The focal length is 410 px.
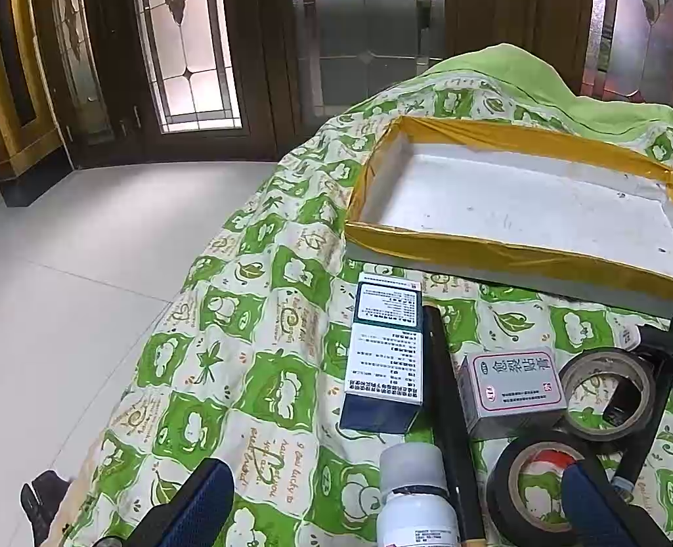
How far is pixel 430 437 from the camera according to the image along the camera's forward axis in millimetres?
182

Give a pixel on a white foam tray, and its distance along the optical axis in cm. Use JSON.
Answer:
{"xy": [536, 208], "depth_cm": 32.4}

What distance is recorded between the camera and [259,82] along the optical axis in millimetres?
1415

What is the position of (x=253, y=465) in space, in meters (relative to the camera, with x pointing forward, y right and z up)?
(0.173, -0.042, -0.088)

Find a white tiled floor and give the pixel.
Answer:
(9, 319)

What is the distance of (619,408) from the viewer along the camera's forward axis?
0.554 ft

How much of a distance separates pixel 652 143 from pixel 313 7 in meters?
1.17

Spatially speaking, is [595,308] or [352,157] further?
[352,157]

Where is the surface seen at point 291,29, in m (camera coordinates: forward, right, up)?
(1.234, -0.189, 0.868)

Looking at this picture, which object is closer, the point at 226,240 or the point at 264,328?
the point at 264,328

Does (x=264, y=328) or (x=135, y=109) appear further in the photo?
(x=135, y=109)

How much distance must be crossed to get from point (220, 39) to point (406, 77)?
0.76 meters

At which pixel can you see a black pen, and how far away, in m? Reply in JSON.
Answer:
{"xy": [452, 431], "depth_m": 0.175}

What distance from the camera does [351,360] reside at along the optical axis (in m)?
0.18

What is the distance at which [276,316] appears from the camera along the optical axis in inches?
9.09

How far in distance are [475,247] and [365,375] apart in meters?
0.12

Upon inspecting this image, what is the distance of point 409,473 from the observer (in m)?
0.15

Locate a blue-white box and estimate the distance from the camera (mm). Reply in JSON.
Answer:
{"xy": [385, 358], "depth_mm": 177}

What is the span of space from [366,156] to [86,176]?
227.4 centimetres

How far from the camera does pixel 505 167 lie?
1.231ft

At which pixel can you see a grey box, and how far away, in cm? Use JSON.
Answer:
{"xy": [512, 391], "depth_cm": 16.4}

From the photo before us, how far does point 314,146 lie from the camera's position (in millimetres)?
476
